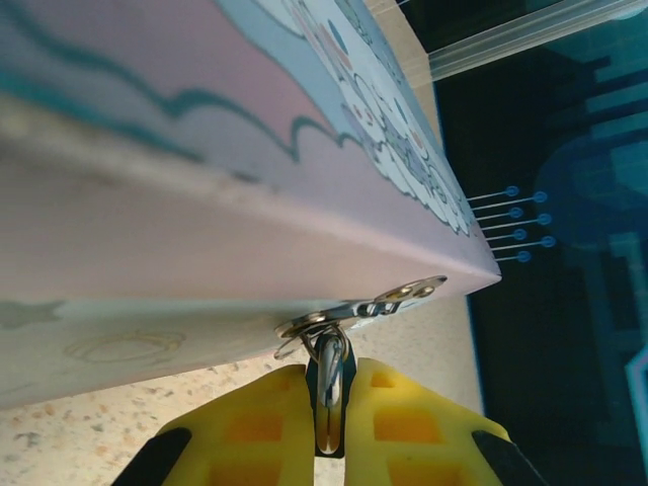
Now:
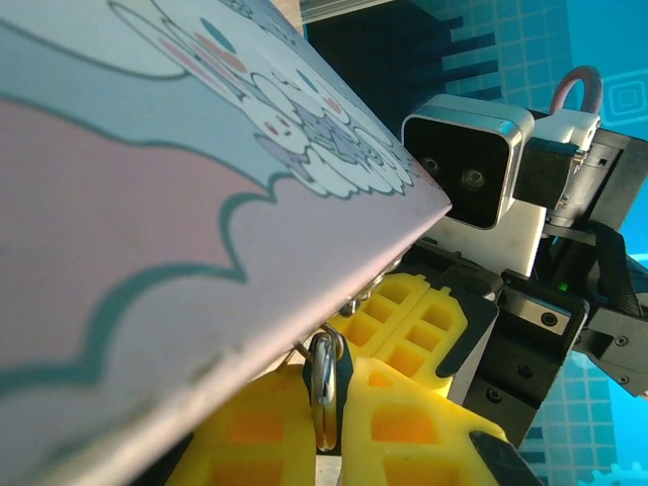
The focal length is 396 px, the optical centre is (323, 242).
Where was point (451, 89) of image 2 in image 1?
[596, 131]
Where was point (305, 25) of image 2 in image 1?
[433, 82]
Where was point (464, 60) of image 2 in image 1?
[613, 100]
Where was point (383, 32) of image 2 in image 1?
[515, 82]
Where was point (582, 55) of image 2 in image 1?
out of view
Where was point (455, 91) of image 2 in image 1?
[603, 134]
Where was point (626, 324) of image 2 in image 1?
out of view
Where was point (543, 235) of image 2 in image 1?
out of view
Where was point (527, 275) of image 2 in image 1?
out of view
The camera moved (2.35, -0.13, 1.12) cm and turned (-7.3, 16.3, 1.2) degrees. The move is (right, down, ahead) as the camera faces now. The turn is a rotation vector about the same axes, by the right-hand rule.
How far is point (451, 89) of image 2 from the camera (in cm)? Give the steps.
In image 1: (596, 131)
Lens distortion: small
Corrected for the turn = (596, 131) rotated by (7.3, -16.3, -1.2) degrees = (459, 89)
Shift in x = 459 − 451 = 8 px, too small to triangulate
Depth by eye ≈ 65.6 cm
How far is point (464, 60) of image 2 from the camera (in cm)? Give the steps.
In image 1: (613, 100)
Lens distortion: small
Corrected for the turn = (613, 100) rotated by (7.3, -16.3, -1.2) degrees = (473, 61)
Shift in x = 473 − 464 = 9 px, too small to triangulate
Depth by eye ≈ 64.7 cm
